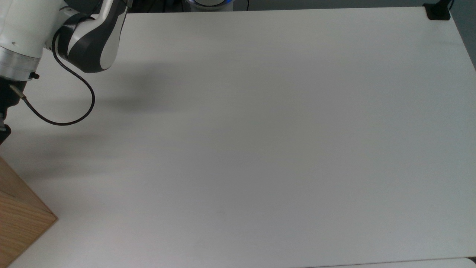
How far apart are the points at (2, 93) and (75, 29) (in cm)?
16.9
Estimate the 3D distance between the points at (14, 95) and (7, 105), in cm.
2.2
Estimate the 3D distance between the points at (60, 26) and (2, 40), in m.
0.10
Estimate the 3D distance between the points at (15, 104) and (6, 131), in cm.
5.5
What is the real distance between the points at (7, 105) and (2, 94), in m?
0.02
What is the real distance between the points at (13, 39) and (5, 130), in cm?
15.8
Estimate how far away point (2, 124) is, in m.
0.58
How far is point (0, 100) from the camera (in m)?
0.58
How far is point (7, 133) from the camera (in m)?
0.58
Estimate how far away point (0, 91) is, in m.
0.57
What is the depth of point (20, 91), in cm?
60.0
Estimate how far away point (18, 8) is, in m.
0.53
